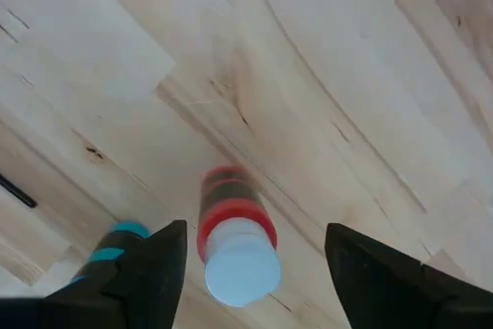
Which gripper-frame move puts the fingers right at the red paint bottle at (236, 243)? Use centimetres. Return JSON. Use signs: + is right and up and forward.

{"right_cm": -0.8, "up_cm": -0.3, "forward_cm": -0.1}

